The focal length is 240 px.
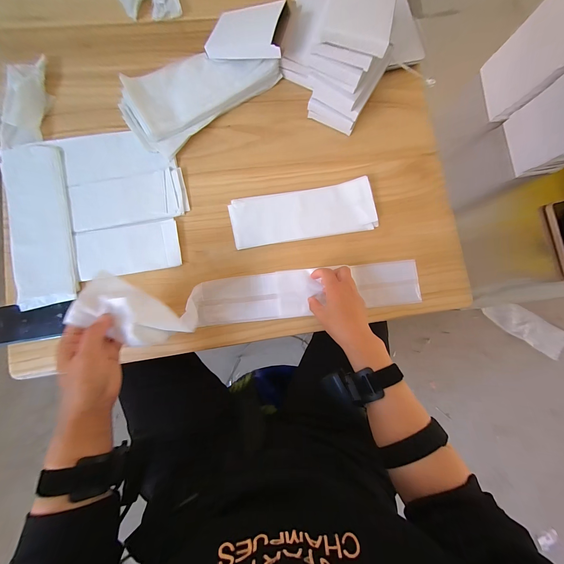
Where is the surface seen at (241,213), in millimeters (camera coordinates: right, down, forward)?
(-69, -118, 415)

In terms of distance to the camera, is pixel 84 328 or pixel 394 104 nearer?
pixel 84 328

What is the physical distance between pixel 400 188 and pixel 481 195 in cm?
32.6

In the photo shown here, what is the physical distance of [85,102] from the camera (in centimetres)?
44.1

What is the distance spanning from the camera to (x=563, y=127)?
16.70 inches

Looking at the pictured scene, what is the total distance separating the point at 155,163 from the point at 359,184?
35.7cm

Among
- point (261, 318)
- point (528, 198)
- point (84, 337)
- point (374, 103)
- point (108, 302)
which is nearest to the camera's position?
point (84, 337)

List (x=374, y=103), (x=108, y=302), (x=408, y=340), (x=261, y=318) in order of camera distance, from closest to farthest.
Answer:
(x=108, y=302)
(x=261, y=318)
(x=374, y=103)
(x=408, y=340)

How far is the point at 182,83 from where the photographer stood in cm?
41.4

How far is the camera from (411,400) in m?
0.284

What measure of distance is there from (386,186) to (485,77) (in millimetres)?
377

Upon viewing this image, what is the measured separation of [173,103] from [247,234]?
0.837ft

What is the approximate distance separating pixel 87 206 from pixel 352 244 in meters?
0.456

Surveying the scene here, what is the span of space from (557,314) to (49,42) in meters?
1.723

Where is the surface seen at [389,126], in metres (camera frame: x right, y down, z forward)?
(0.203, -0.293, 0.453)

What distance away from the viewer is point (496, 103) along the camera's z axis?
50.8 cm

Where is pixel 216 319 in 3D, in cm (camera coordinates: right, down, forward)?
(-11.0, 6.3, 40.4)

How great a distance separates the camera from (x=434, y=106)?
62.3 cm

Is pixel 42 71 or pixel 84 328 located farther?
pixel 42 71

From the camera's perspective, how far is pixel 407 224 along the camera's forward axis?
42.9 cm

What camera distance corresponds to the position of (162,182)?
416 mm

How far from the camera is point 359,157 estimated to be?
45.9 centimetres
